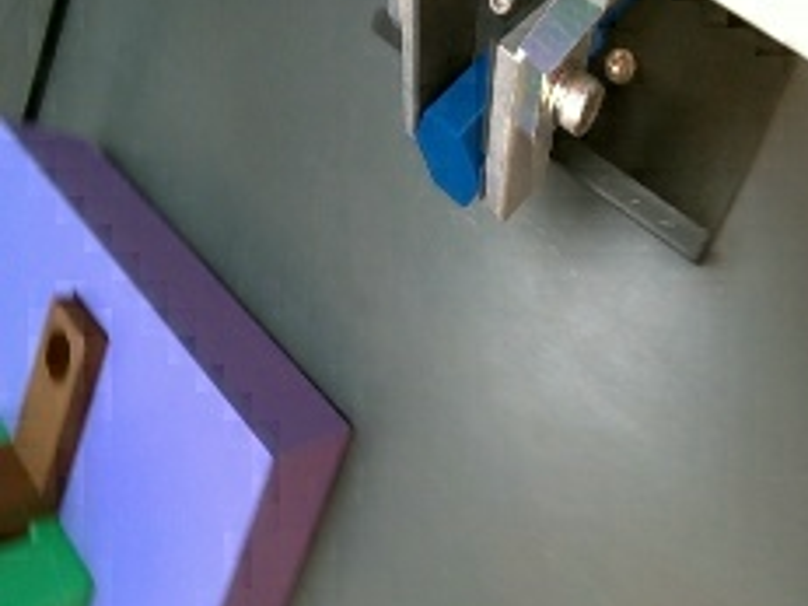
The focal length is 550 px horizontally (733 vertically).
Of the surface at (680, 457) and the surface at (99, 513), the surface at (680, 457) is lower.
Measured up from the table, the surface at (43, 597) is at 7cm.
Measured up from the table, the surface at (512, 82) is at 10cm.
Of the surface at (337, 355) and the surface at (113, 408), the surface at (113, 408) is higher.
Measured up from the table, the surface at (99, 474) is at 5cm.
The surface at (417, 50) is 9cm above the table.
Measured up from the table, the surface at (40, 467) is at 6cm.
